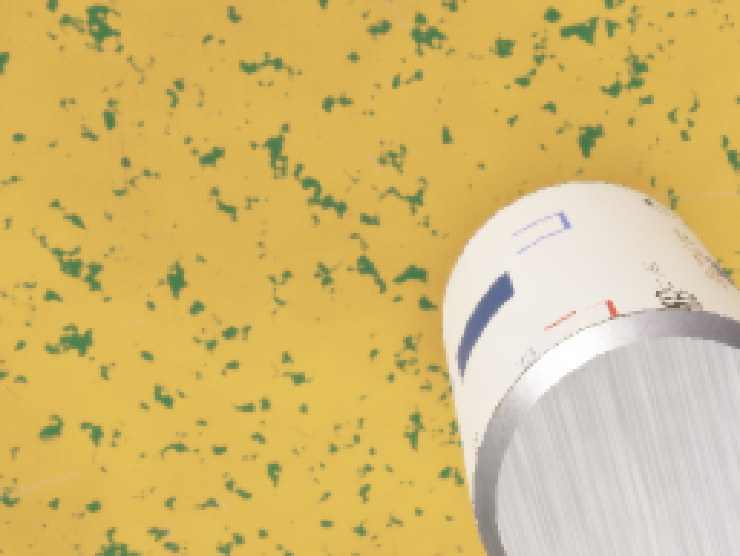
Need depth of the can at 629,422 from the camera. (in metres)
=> about 0.257m
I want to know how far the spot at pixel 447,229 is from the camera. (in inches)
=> about 14.2in
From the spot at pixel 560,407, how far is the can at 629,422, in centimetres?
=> about 1.4cm
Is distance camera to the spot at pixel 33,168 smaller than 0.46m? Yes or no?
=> yes
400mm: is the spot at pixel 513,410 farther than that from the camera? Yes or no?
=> no
